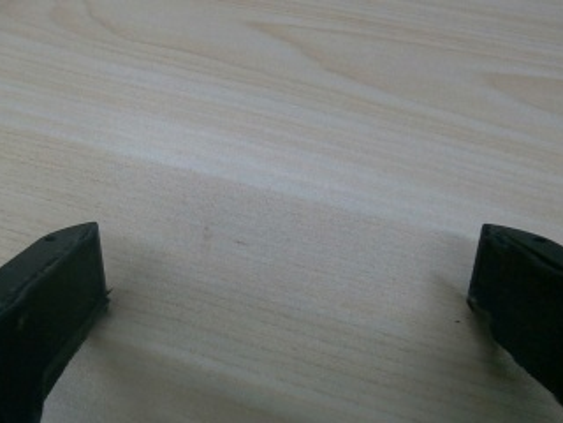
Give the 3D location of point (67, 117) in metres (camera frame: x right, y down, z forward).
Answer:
(-0.084, -0.037, 0.144)

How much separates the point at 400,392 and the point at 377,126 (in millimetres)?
93

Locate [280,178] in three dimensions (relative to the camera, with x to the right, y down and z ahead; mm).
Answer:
(-1, -12, 138)

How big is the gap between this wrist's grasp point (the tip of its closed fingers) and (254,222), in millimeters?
20

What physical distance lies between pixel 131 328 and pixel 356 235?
0.256 ft

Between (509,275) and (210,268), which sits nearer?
(509,275)

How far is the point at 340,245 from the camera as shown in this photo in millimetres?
129

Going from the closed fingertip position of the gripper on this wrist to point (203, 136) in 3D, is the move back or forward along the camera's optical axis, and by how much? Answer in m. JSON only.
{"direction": "forward", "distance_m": 0.031}

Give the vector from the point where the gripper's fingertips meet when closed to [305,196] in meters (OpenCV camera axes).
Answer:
(0.008, -0.012, 0.023)

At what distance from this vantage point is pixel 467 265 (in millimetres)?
129

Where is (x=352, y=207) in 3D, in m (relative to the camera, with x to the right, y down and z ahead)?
(0.024, -0.002, 0.135)

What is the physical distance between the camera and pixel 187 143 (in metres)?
0.142

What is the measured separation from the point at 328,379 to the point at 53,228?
0.102m

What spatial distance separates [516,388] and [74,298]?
0.105 meters

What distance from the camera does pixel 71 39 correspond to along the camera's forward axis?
0.162 metres

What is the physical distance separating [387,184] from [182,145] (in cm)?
7.7

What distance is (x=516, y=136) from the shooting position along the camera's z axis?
151mm

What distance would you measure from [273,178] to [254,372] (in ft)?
0.212

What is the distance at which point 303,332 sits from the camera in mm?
117

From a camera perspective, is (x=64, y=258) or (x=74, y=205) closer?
(x=64, y=258)

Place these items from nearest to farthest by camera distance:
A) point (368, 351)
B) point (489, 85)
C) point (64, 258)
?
point (64, 258), point (368, 351), point (489, 85)

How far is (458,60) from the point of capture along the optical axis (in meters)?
0.167

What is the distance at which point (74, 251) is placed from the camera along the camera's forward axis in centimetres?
7.3

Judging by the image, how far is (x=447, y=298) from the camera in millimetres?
124

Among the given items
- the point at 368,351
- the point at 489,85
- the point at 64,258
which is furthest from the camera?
the point at 489,85

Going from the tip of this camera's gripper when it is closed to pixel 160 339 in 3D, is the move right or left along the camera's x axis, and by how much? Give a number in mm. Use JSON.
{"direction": "left", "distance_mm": 37}
